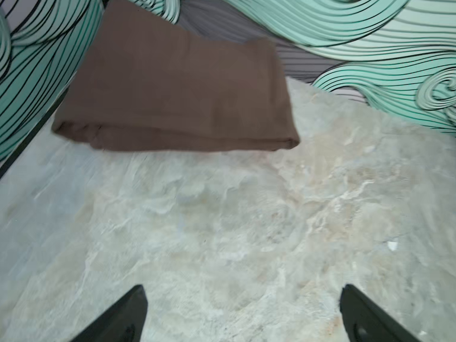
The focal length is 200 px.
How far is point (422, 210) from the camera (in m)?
0.386
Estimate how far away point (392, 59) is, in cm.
42.2
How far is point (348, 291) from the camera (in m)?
0.088
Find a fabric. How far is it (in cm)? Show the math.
Pixel: (166, 89)
Edge pixels: (81, 65), (294, 125)
Apparent size = √((294 − 81)² + (125 − 65)²) = 221 px
Real size ≈ 33.5 cm
Depth = focal length × real size / apparent size = 200 × 33.5 / 221 = 30.3 cm
